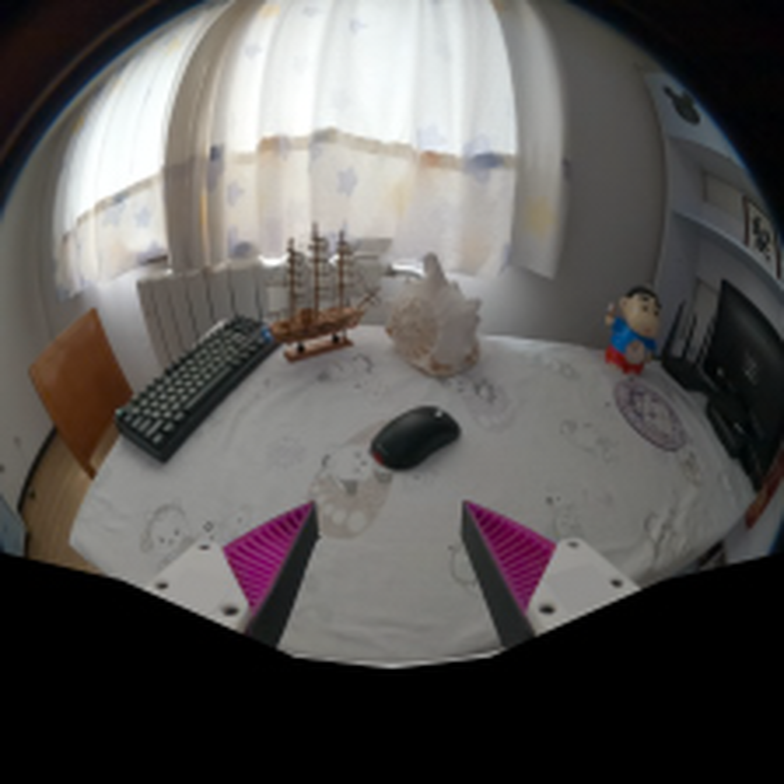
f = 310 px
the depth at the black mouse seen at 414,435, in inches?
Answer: About 14.6 in.
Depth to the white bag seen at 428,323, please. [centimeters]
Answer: About 50.5 cm.
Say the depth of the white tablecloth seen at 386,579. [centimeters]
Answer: About 24.9 cm.
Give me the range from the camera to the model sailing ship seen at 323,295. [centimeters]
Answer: About 49.6 cm.
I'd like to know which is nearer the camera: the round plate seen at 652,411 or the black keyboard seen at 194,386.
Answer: The black keyboard.
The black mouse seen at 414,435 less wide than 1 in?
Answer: No.
